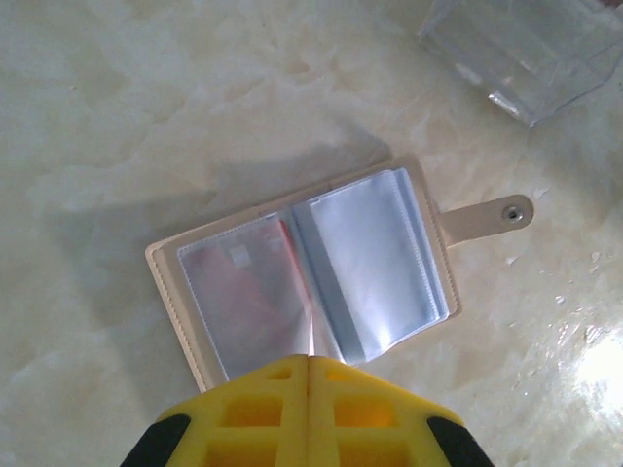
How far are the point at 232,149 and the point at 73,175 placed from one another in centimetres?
7.5

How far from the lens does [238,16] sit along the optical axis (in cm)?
19.8

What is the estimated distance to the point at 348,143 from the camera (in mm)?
219

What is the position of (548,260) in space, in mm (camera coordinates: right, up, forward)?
(172, -17, 268)

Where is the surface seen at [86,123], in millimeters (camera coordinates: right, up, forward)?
(-102, 53, 176)

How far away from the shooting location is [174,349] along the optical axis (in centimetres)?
18.9

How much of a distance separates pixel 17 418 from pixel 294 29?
9.16 inches

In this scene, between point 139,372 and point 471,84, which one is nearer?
point 139,372

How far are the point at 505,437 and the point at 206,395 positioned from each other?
0.262m

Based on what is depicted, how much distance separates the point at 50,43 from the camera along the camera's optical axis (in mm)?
172

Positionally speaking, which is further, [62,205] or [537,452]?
[537,452]

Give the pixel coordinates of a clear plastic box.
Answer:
[526,50]

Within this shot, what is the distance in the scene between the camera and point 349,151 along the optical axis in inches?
8.62

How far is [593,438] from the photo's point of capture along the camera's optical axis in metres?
0.282

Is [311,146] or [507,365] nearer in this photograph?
[311,146]

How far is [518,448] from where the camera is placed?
25.9 centimetres

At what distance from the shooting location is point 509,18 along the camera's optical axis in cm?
25.5

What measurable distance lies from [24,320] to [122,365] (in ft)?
0.152
